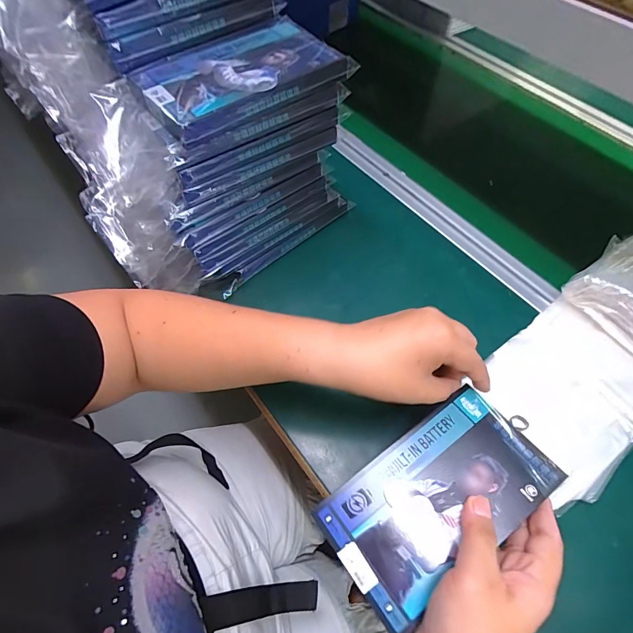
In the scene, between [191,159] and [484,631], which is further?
[191,159]

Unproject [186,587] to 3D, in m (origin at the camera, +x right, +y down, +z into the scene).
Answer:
(-0.074, 0.155, 0.197)

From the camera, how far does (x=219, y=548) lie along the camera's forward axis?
312 millimetres

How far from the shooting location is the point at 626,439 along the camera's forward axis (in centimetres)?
30.6

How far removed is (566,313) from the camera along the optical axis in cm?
37.6

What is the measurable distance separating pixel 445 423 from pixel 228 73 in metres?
0.340

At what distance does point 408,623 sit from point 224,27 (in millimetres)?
501

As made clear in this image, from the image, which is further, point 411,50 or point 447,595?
point 411,50

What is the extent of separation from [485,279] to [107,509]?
41.2 cm

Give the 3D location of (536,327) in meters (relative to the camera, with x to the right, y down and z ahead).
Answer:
(0.225, 0.013, 0.366)

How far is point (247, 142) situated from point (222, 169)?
0.102 ft

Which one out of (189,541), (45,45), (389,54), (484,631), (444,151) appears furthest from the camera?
(444,151)

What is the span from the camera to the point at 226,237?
14.74 inches

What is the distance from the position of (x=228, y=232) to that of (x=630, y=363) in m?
0.418

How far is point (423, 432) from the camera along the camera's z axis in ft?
0.918

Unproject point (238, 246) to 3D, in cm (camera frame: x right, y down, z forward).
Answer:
(-8.2, -7.2, 38.9)

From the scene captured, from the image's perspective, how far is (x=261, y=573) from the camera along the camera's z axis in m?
0.341

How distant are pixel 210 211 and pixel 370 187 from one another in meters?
0.223

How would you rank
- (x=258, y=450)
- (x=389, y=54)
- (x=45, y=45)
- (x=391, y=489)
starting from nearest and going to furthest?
(x=391, y=489) → (x=45, y=45) → (x=258, y=450) → (x=389, y=54)

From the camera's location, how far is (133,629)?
174 mm

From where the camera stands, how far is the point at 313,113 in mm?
347

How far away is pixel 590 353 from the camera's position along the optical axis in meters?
0.349

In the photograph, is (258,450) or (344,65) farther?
(258,450)
